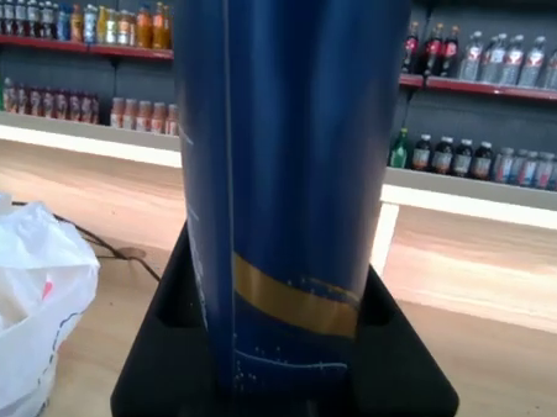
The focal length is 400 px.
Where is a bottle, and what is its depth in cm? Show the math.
Position in the image: (471, 62)
Endpoints: (466, 80), (477, 31)
Size in pixels = √((477 − 466)² + (80 − 31)²) = 50 px
Physical size ≈ 20.3 cm
Distance = focal length × physical size / size in pixels = 400 × 20.3 / 50 = 162.4 cm
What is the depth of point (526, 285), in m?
0.44
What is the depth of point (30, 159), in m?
0.60
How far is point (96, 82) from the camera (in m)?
2.12
